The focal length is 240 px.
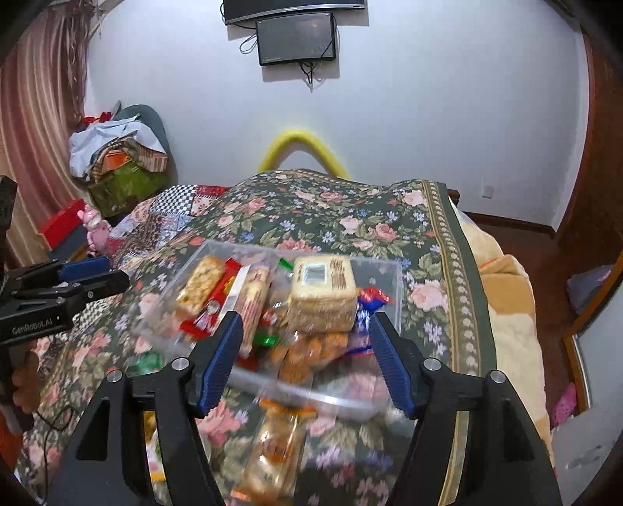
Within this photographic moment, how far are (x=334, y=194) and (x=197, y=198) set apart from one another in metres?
0.552

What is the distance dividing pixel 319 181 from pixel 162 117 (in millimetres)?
1348

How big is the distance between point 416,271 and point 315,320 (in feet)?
0.688

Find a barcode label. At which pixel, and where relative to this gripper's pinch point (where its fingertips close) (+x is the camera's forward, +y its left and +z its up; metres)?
(315,274), offset (0.085, -0.009, 0.022)

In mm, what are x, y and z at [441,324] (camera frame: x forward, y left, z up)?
(252, -168, -80)

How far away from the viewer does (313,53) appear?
85.7 cm

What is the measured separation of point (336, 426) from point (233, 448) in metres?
0.100

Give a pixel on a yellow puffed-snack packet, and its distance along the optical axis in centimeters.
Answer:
[198,284], 24.7 centimeters

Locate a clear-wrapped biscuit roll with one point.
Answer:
(253, 303)

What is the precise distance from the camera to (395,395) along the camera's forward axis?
7.3 cm

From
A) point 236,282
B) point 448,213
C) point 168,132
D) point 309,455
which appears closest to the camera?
point 309,455

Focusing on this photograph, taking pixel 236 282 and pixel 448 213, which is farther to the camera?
pixel 448 213

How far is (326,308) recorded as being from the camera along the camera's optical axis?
0.186 meters

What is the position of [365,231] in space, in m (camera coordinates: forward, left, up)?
(0.428, -0.110, 0.050)

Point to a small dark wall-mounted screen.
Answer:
(297, 36)

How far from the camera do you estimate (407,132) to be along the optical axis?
1123 millimetres

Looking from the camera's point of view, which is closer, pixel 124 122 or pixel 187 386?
pixel 187 386

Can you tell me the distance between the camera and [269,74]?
3.339 feet

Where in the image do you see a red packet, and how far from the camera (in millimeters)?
(221, 288), 260 millimeters

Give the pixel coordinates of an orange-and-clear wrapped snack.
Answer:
(276, 448)

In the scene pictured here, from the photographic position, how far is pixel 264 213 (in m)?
0.442

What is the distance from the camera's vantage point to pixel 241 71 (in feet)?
3.304

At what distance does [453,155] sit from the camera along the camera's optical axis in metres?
1.136
